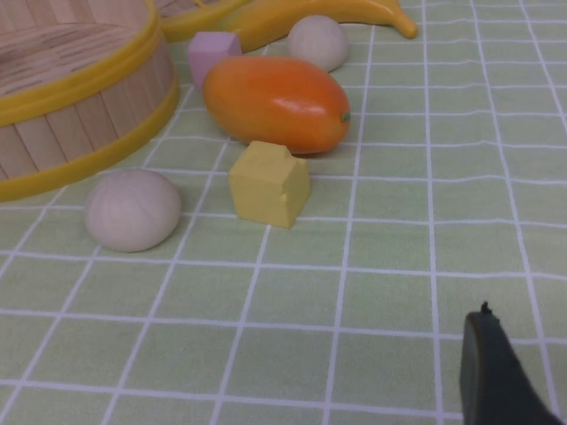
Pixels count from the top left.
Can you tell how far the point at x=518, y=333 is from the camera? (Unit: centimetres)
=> 24.7 centimetres
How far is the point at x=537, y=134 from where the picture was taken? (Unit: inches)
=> 14.1 inches
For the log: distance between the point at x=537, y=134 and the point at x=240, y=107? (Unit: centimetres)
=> 20.3 centimetres
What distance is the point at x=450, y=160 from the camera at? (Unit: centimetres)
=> 34.9 centimetres
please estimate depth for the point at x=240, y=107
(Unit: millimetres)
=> 354 millimetres
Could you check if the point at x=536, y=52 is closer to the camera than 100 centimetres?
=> yes
